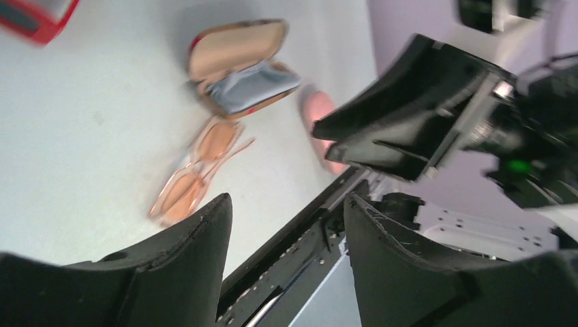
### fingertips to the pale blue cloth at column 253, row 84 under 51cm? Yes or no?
yes

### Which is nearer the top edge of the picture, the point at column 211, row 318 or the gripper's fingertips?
the gripper's fingertips

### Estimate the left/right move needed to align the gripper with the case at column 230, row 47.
6.7cm to the left

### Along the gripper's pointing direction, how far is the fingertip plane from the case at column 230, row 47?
23.7cm

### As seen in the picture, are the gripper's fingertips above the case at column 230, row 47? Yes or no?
no

